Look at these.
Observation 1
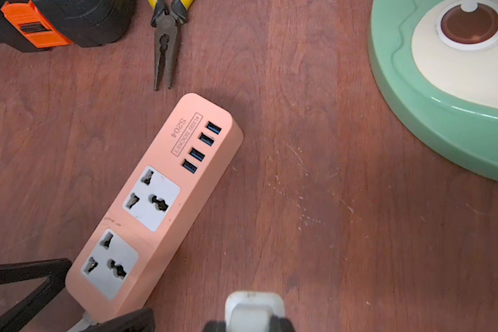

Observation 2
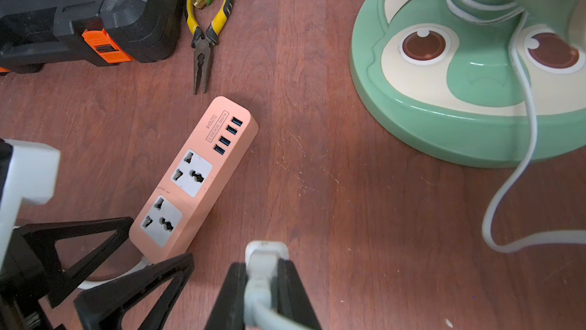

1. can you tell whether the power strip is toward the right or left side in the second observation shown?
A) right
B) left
B) left
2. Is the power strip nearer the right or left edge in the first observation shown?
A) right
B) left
B) left
